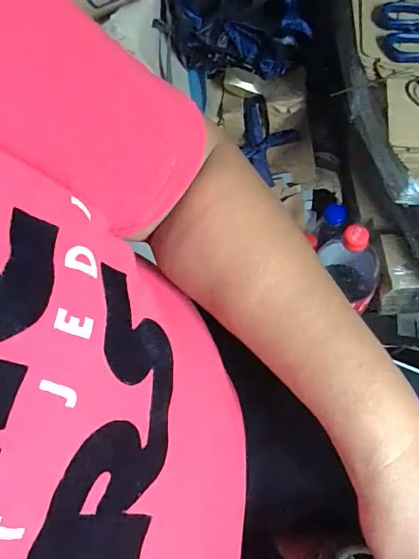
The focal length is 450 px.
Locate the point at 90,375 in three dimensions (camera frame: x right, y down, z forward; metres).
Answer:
(-0.040, 0.032, 0.165)

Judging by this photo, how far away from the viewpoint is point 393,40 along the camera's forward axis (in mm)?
418

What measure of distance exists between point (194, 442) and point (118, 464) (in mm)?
55

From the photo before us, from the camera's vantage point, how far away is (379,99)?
412mm

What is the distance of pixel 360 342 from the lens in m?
0.233

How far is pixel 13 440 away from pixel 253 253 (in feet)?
0.465

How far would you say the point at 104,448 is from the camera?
0.553ft

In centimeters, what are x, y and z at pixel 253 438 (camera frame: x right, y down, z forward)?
(3.5, 11.4, 33.5)

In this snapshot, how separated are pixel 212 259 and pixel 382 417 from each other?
0.120 m

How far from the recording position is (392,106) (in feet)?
1.282

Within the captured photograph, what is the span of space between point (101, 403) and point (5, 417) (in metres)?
0.031

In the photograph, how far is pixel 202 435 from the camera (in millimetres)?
232

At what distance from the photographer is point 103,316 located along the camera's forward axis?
0.567 ft

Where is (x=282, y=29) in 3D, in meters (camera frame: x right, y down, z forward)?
(0.089, -0.301, 0.506)

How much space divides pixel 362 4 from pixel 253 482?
47.4 cm

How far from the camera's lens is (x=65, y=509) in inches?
6.39

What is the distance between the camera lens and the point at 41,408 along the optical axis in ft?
0.503
